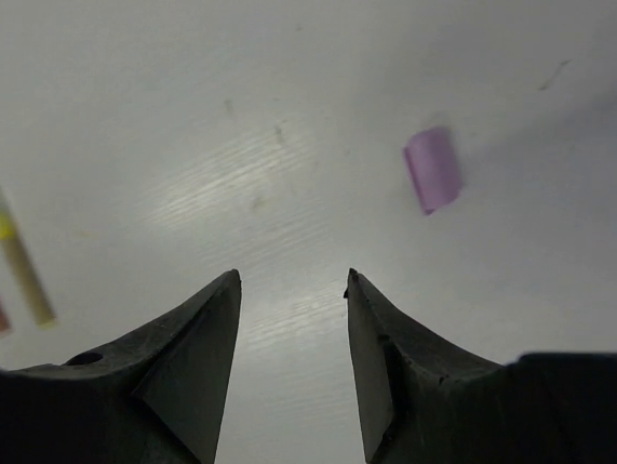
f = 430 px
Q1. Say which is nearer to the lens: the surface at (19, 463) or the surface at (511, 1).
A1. the surface at (19, 463)

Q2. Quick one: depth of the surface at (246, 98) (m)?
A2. 0.256 m

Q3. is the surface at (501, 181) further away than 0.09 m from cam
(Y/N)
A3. Y

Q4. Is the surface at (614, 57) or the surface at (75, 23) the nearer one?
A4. the surface at (614, 57)

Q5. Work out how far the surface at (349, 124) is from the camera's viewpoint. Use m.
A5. 0.245 m

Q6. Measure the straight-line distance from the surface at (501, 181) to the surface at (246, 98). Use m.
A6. 0.154 m

